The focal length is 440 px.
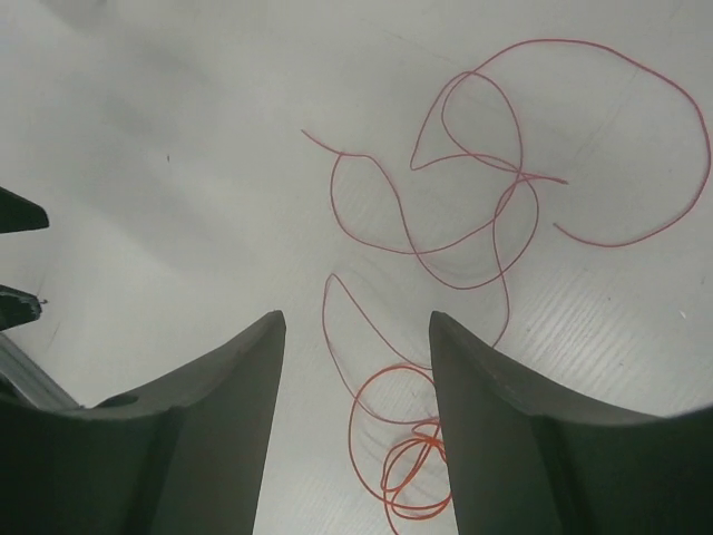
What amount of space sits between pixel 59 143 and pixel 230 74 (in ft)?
0.65

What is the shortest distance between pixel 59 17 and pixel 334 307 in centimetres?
38.3

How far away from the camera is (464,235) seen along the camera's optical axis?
1.001 feet

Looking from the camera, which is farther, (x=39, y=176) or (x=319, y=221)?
(x=39, y=176)

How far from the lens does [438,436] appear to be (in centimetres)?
31.9

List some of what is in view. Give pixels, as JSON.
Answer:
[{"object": "thin red cables", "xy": [475, 233]}]

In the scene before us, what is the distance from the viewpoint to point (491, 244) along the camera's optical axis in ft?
0.98

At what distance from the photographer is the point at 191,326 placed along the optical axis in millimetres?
382

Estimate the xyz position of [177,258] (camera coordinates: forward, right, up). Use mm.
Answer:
(382, -159, 13)

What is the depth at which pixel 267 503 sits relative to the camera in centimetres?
37.1

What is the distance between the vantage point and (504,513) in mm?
76

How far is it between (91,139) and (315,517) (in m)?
0.39

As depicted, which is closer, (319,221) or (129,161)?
(319,221)

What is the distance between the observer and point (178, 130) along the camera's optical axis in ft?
1.22

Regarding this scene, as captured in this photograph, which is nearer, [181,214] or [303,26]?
[303,26]

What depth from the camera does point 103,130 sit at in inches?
15.70

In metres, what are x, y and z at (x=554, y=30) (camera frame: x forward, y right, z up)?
(0.278, 0.127, 0.157)

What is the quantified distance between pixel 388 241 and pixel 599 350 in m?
0.16
